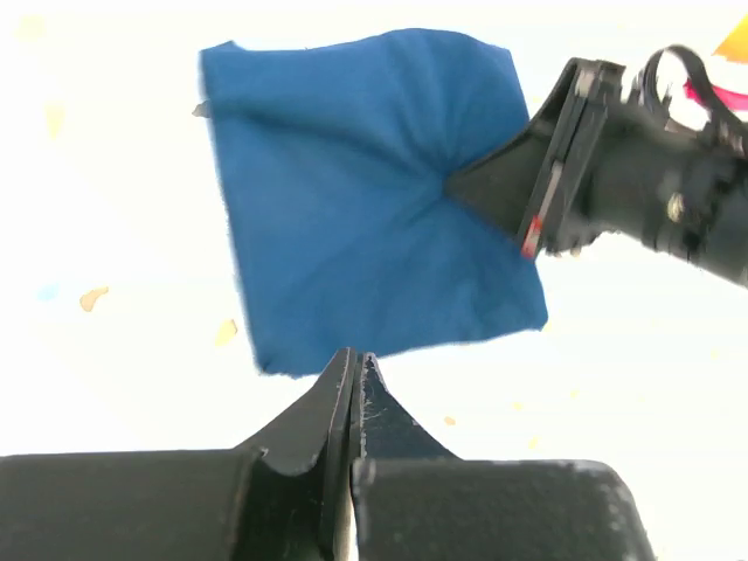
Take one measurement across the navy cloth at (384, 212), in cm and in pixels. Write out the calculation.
Actual span ≈ 19.7 cm
Endpoints: (355, 43), (408, 349)
Apparent span = √((408 − 355)² + (349 − 43)²) = 311 px
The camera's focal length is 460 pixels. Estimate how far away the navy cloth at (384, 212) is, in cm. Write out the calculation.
Distance from the camera = focal length × actual span ÷ apparent span = 460 × 19.7 ÷ 311 = 29.1 cm
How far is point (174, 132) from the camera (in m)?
0.26
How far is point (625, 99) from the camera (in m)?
0.21
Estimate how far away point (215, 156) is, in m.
0.27
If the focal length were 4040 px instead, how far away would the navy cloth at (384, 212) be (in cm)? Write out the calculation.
Distance from the camera = focal length × actual span ÷ apparent span = 4040 × 19.7 ÷ 311 = 255.9 cm
